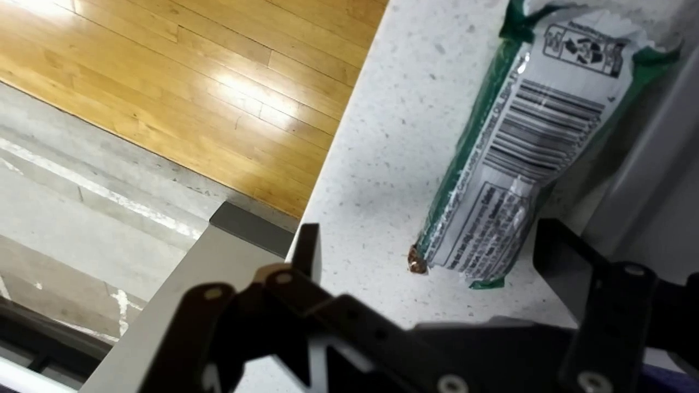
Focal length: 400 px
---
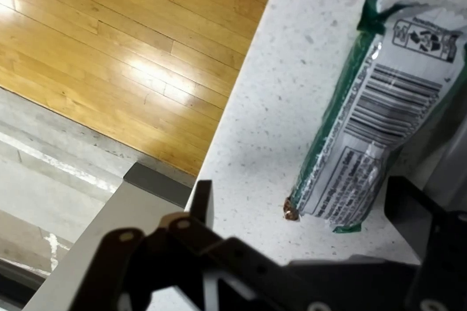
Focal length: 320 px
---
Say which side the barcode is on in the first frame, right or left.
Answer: right
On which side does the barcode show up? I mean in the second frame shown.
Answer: right
